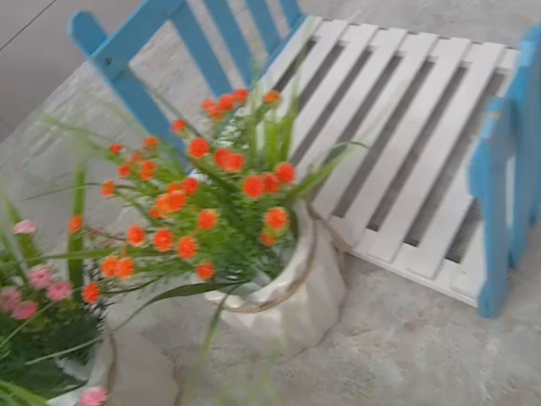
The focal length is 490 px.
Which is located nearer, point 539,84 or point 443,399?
point 539,84

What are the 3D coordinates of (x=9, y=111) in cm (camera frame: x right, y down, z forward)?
(-35.9, -11.8, 74.8)

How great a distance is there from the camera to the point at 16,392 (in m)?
0.217

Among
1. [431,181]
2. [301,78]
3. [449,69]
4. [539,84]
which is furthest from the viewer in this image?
[301,78]

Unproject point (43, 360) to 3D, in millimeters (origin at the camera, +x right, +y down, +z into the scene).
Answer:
(-104, 69, 246)

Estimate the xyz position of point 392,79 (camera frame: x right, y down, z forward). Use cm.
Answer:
(11.5, -10.6, 44.8)

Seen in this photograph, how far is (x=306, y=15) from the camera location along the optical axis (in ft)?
1.770

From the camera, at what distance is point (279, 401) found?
1.104ft

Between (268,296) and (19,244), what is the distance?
0.429 ft

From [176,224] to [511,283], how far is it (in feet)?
0.724

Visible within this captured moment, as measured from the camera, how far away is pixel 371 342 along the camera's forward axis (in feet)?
1.088

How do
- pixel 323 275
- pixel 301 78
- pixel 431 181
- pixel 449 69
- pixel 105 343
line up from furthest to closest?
pixel 301 78 > pixel 449 69 > pixel 431 181 > pixel 323 275 > pixel 105 343

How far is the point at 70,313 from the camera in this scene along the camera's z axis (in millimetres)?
259

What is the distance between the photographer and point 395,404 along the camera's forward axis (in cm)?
30.4

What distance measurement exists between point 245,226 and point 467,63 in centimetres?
28.9

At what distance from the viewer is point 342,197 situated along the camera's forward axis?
15.62 inches

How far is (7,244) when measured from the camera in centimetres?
26.7

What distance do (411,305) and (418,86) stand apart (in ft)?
0.652

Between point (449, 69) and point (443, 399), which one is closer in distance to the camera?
point (443, 399)

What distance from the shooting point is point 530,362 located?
11.14 inches

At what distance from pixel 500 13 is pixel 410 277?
0.275m

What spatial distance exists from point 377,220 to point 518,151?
0.155 meters

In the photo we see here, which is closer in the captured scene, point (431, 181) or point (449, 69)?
point (431, 181)
